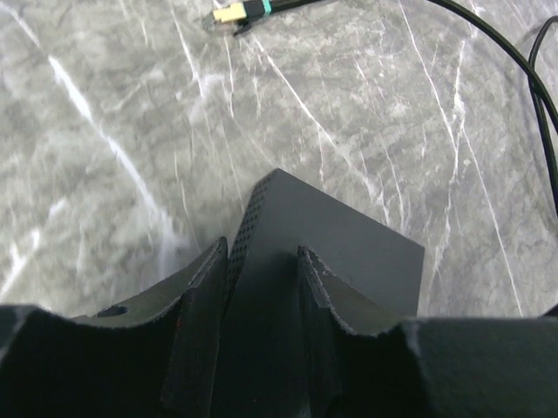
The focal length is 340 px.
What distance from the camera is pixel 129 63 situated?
166 mm

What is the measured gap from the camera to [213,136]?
0.580 ft

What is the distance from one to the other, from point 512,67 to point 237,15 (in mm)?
313

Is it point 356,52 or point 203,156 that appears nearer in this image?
point 203,156

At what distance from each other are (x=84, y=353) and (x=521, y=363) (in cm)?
5.1

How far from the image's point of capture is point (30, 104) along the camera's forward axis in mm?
142

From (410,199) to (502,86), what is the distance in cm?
19.9

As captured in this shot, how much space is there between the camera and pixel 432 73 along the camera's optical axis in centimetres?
28.1

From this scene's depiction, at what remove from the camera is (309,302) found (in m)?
0.107

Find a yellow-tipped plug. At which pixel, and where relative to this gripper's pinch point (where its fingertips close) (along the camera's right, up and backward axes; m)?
(236, 12), offset (-0.017, 0.128, -0.038)

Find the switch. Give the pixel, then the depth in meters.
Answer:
[339, 252], 0.162 meters

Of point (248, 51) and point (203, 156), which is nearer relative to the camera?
point (203, 156)

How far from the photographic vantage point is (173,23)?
18.2 cm

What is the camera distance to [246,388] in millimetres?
127

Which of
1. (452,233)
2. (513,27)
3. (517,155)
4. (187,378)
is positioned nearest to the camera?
(187,378)

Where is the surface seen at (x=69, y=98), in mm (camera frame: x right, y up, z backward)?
(-92, 50, -150)

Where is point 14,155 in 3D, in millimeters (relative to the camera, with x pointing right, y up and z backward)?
(-105, 22, -135)

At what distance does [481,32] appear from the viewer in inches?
13.30

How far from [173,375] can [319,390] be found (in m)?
0.034
